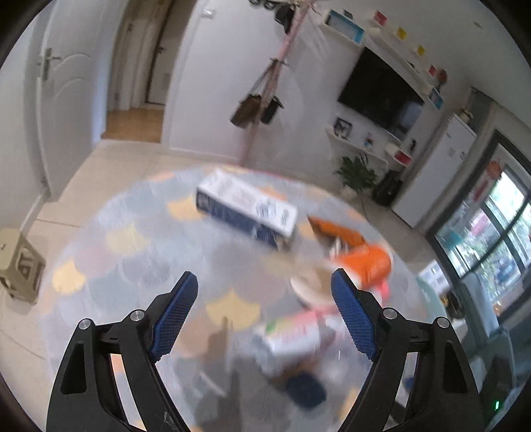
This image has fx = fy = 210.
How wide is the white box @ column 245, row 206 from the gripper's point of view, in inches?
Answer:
Approximately 2.5 in.
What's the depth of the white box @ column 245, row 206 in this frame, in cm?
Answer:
I'd say 25.8 cm.
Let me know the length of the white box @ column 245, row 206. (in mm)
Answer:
Probably 136 mm.
